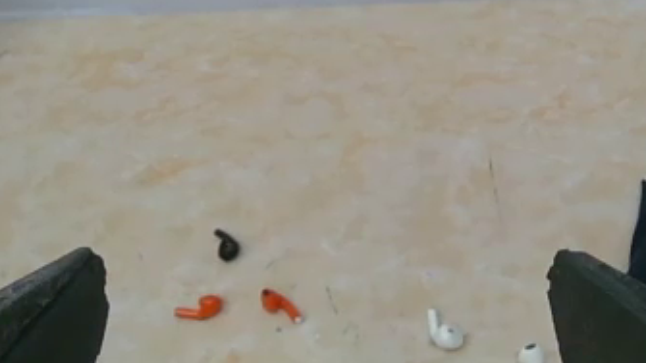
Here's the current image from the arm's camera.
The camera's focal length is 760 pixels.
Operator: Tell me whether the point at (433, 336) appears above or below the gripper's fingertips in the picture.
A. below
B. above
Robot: A. below
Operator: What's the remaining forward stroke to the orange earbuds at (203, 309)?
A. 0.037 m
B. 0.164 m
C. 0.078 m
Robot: B. 0.164 m
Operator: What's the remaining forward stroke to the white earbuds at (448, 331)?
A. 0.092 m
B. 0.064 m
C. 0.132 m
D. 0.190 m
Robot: C. 0.132 m
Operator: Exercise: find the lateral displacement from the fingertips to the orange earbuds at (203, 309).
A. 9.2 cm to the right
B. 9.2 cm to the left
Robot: B. 9.2 cm to the left
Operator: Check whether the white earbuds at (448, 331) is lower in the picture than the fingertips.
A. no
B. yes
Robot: B. yes
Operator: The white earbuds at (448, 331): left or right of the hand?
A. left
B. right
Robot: B. right
